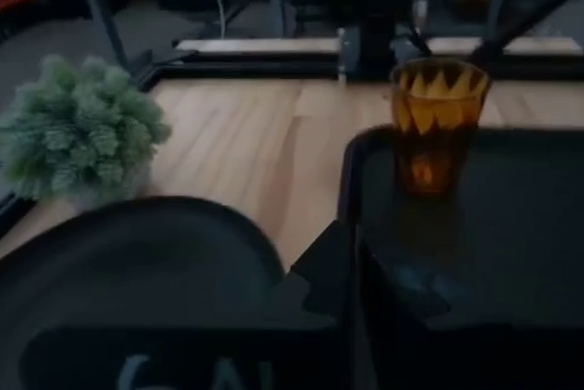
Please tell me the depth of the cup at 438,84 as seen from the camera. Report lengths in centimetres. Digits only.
38.5
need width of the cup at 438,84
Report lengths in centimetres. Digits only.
7.4
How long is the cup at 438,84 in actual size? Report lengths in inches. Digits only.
5.3
